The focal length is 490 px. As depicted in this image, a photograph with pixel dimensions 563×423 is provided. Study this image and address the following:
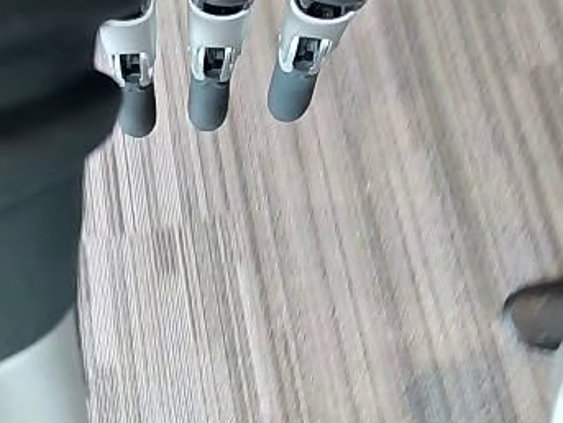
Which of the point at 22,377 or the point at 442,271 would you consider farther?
the point at 442,271

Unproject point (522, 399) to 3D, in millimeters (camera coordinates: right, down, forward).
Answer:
(219, 173, 540)

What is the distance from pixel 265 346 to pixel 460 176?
0.28 m

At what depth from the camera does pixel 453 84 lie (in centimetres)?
57.3

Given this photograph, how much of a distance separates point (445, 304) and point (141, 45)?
0.48 metres

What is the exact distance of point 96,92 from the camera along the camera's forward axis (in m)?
0.06

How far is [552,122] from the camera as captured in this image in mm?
558

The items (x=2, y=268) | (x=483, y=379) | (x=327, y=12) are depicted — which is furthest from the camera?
(x=483, y=379)

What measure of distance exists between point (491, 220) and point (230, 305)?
28.6cm

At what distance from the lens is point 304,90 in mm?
172

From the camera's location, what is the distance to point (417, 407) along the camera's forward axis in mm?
551

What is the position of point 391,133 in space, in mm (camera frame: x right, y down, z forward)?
(118, -87, 577)

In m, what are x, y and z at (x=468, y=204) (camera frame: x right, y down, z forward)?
(0.187, -0.010, 0.562)

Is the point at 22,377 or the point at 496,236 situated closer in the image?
the point at 22,377

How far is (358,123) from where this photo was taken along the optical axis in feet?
1.91

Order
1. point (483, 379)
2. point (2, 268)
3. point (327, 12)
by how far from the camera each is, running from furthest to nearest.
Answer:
point (483, 379) → point (327, 12) → point (2, 268)

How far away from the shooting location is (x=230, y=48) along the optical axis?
15.1 centimetres

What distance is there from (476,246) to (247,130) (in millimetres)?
270

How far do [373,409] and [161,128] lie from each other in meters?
0.39

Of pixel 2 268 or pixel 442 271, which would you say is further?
pixel 442 271

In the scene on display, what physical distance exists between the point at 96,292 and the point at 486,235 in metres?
0.45

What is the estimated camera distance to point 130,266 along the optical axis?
24.06 inches

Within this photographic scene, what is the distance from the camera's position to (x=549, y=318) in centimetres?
52.8
